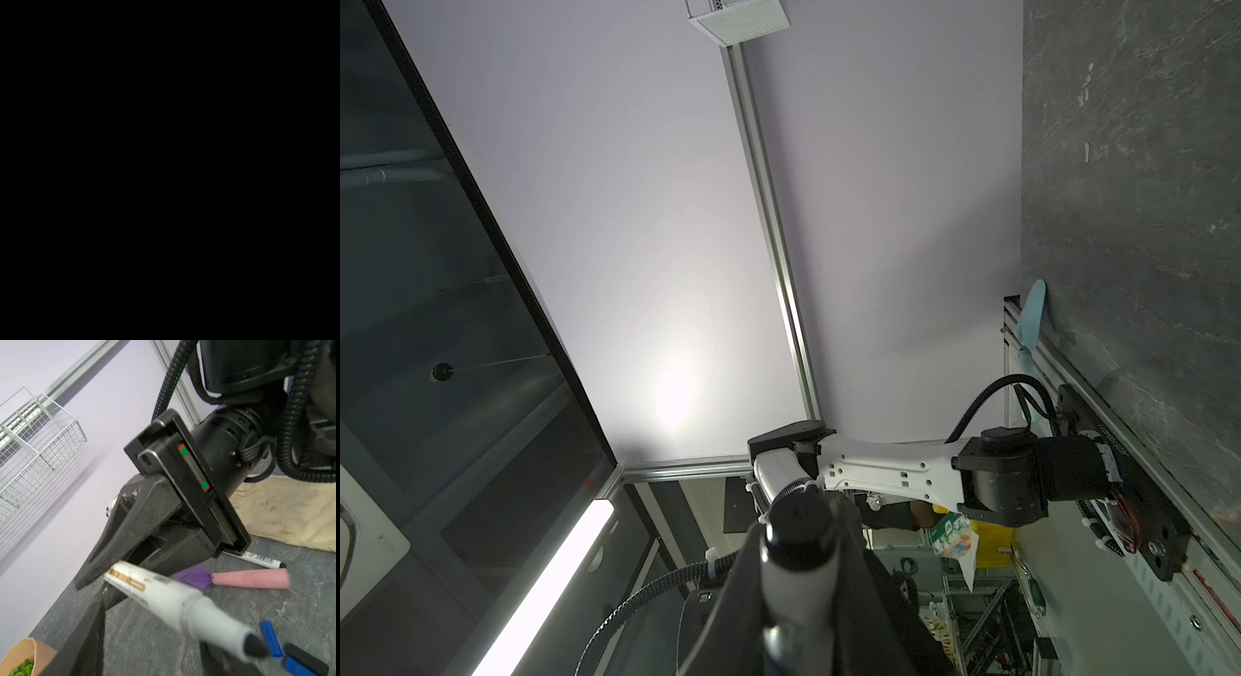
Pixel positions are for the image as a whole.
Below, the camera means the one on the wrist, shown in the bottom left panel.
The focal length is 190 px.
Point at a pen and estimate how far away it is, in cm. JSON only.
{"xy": [164, 595], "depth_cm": 6.7}
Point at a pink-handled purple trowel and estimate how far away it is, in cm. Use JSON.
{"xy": [249, 578], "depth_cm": 27.3}
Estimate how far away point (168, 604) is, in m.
0.064
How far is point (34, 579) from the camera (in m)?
0.571
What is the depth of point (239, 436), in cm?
12.8
